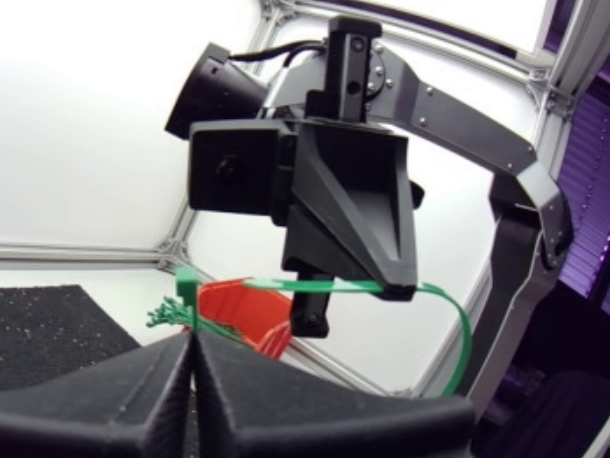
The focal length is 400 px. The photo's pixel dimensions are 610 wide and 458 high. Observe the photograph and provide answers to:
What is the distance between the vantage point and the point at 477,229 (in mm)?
779

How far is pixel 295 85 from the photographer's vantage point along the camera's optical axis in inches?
10.05

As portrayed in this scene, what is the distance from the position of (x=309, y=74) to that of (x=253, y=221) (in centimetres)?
71.5

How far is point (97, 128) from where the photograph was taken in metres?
0.66

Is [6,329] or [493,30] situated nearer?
[6,329]

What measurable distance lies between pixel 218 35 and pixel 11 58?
19.51 inches

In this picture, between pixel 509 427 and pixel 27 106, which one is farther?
pixel 509 427

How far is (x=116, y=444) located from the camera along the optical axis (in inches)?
1.33

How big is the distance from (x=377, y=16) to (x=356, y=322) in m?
0.69

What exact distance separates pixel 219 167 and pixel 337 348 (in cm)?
74.0

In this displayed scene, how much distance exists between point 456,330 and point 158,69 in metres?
0.80

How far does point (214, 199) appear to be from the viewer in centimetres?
19.9

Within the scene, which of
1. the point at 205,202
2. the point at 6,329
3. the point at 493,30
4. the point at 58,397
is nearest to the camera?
the point at 58,397

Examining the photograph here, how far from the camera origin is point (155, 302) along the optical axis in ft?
2.48

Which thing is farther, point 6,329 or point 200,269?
point 200,269

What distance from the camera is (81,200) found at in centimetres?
69.8

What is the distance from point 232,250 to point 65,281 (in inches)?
16.75

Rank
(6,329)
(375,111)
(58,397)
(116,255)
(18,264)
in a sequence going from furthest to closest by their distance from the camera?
(116,255) → (18,264) → (6,329) → (375,111) → (58,397)

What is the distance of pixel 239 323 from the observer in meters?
0.81

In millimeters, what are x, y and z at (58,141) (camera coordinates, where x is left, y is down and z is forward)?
(430, -163, 597)

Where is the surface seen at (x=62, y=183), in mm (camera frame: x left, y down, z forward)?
(448, -89, 639)

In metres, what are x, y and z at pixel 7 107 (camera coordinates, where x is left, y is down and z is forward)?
(0.458, -0.202, 0.480)

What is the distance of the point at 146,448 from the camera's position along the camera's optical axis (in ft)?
0.12
